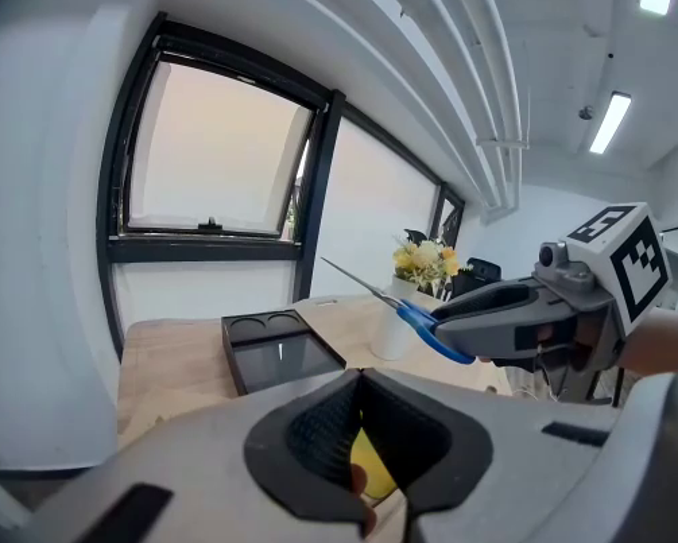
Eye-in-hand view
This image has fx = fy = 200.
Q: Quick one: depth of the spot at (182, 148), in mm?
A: 713 mm
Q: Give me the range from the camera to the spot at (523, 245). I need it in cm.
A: 266.4 cm
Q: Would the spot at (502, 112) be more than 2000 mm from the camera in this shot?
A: no
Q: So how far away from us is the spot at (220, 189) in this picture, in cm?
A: 90.6 cm
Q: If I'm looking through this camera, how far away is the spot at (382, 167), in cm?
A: 141.9 cm
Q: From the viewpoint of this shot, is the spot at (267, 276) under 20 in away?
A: no
